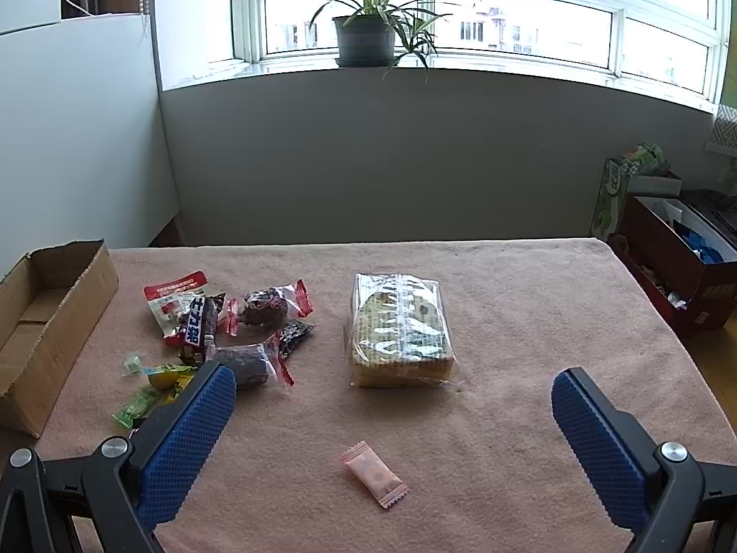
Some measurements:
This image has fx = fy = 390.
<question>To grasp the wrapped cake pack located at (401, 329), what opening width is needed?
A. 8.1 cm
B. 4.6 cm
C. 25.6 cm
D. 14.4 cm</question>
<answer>A. 8.1 cm</answer>
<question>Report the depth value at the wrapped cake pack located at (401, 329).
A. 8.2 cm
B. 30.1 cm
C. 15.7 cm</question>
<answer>B. 30.1 cm</answer>
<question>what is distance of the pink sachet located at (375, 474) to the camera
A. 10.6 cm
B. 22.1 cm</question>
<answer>B. 22.1 cm</answer>
